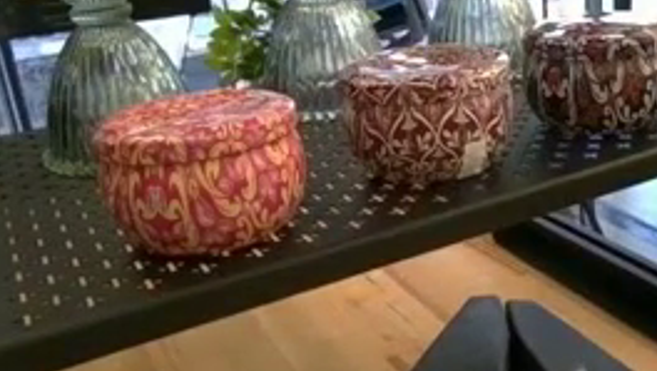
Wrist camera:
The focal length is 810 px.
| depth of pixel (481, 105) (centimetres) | 27 |
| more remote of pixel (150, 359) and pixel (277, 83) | pixel (150, 359) |
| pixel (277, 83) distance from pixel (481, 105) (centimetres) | 14 |
